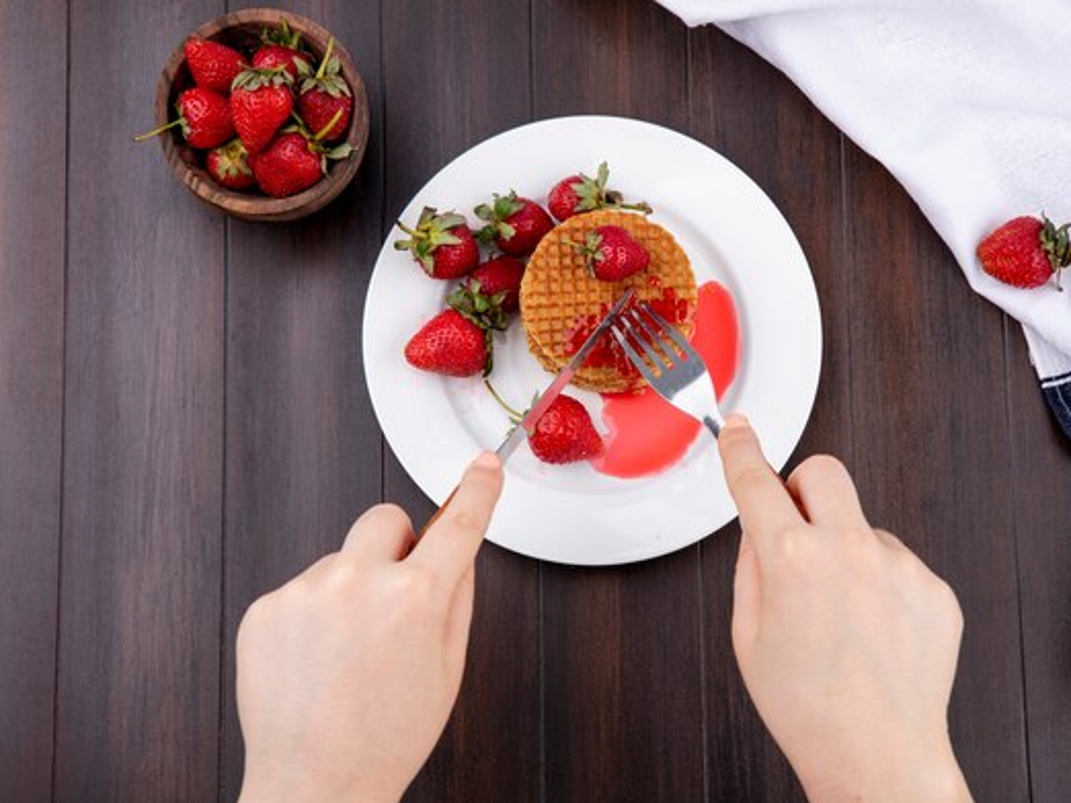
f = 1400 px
distance the strawberry at (587, 196) to the waffle cookie at (589, 298):
6.0 centimeters
closer: point (372, 693) or the strawberry at (587, 196):
Point (372, 693)
the waffle cookie at (589, 298) distance from viewpoint:
77.1 centimeters
